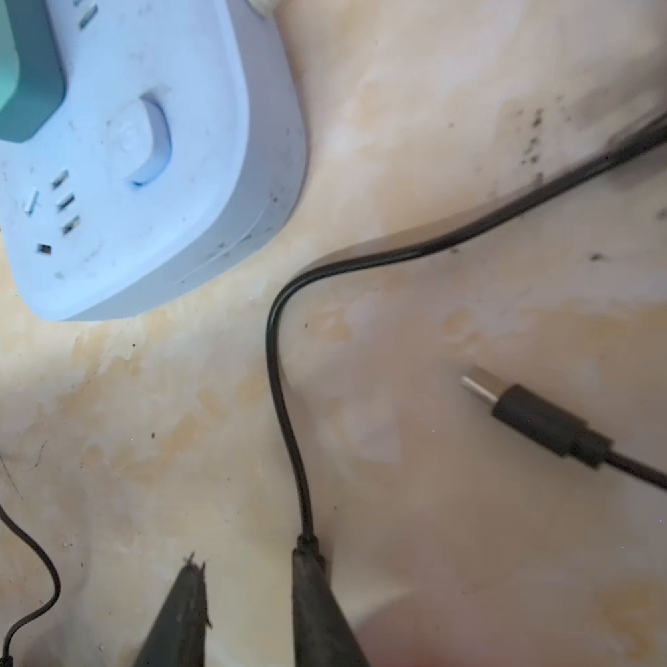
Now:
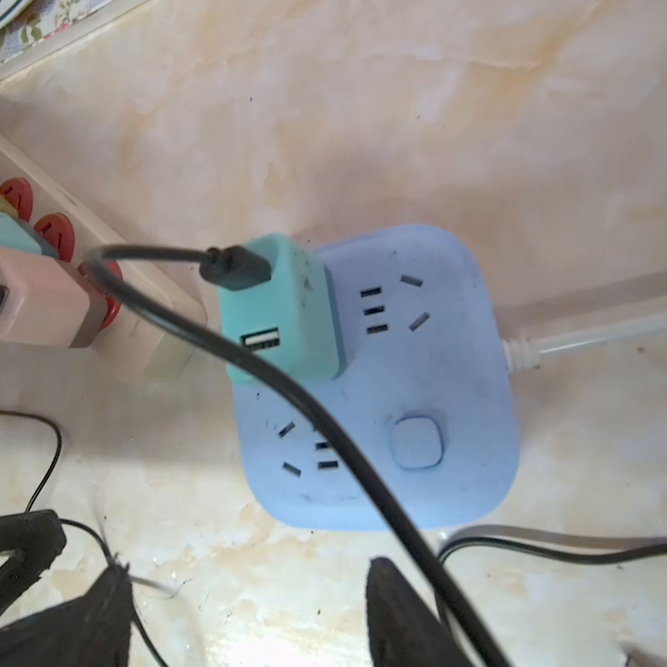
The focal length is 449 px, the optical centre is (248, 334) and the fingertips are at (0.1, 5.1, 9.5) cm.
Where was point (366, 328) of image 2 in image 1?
[78, 23]
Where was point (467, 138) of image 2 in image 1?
out of view
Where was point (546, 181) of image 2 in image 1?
out of view
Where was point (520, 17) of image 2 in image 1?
out of view
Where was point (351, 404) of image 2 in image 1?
[78, 133]
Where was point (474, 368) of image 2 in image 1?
[186, 4]
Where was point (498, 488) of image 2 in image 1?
[232, 159]
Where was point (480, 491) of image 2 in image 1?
[210, 172]
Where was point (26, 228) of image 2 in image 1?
out of view
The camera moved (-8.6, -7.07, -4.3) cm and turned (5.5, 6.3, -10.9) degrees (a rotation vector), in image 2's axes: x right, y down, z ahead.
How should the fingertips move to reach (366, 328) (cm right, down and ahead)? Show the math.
Same point in image 1: (78, 23)
Lens distortion: small
Without the rotation = (78, 23) rotated by (-5.5, -6.3, 10.9) degrees = (90, 42)
Shift in y = 42 - 328 = -286 px
Pixels from centre = 42 - 334 = -292 px
Depth = (focal length * move down - pixels from centre * move ahead) / shift = (449 * (-7.07) - (-292) * (-4.3)) / (-286) = (-3174.43 - 1255.6) / (-286) = -4430.03 / (-286) = 15.5 cm
Right of the camera = (x - centre x) * depth / focal length = (366 - 248) * 15.5 / 449 = 4.1 cm
Down from the camera = (y - centre y) * depth / focal length = (328 - 334) * 15.5 / 449 = -0.2 cm
From the fingertips = (right, down, depth) - fingertips = (4.1, -0.2, 15.5) - (0.1, 5.1, 9.5) = (4.0, -5.3, 6.0) cm
Between the fingers? no
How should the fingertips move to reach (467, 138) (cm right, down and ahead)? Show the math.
Same point in image 1: out of view, so can't triangulate
Depth by eye ≈ 18.2 cm
Right of the camera ≈ 8.9 cm
Down from the camera ≈ -7.4 cm
From the fingertips = (right, down, depth) - fingertips = (8.9, -7.4, 18.2) - (0.1, 5.1, 9.5) = (8.8, -12.5, 8.7) cm
Between the fingers? no
